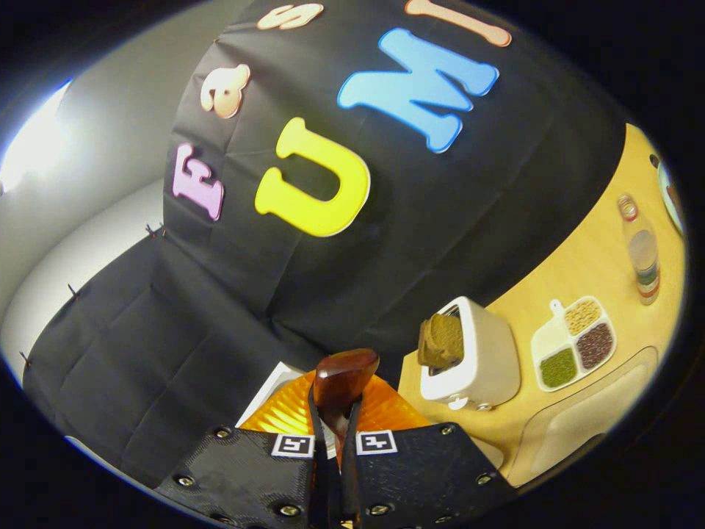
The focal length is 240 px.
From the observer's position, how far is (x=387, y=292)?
69.8 cm

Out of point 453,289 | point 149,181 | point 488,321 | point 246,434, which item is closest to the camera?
point 246,434

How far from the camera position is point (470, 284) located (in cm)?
59.6

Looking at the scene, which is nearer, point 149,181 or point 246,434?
point 246,434

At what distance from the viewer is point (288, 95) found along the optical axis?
1.587 feet

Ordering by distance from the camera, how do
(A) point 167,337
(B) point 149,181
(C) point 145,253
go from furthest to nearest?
(B) point 149,181
(C) point 145,253
(A) point 167,337

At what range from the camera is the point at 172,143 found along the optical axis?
0.689 metres

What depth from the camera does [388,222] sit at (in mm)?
596

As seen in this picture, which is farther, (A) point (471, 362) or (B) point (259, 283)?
(B) point (259, 283)

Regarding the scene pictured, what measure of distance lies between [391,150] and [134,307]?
4.085ft

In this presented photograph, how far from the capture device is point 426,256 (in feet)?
1.974

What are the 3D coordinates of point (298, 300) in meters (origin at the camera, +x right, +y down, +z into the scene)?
(-0.191, 0.144, 0.821)

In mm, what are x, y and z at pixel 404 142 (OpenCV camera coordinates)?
(125, -317, 473)

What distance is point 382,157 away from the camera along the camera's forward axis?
512mm

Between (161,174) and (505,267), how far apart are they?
297.7 centimetres

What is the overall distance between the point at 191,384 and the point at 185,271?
1.889 feet

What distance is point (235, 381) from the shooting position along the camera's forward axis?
81.4cm

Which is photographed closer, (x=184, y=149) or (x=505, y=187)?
(x=505, y=187)

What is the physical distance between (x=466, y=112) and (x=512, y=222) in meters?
0.313

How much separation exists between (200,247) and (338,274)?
24.56 inches

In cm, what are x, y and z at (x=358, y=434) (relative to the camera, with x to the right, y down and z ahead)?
(0.4, 7.0, 6.5)

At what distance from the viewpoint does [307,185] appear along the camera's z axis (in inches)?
24.37

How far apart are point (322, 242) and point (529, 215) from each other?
580 millimetres
